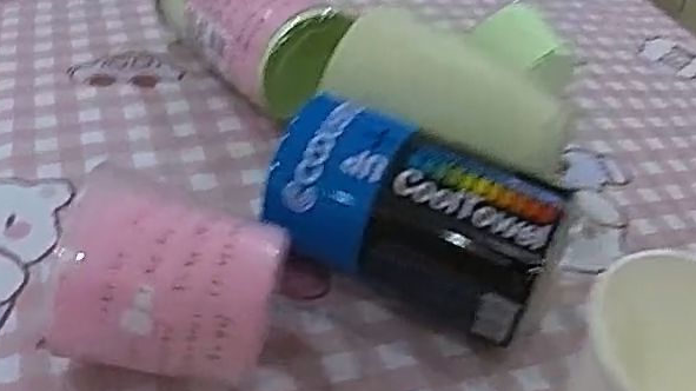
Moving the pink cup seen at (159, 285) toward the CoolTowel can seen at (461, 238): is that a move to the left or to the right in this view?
right
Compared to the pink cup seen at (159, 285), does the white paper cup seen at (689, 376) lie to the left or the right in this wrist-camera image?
right
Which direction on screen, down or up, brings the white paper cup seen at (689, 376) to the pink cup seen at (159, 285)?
up
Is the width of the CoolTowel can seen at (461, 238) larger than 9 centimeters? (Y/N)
N
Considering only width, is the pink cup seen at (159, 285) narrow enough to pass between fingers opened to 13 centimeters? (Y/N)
Y
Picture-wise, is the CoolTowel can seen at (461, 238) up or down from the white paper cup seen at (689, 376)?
up
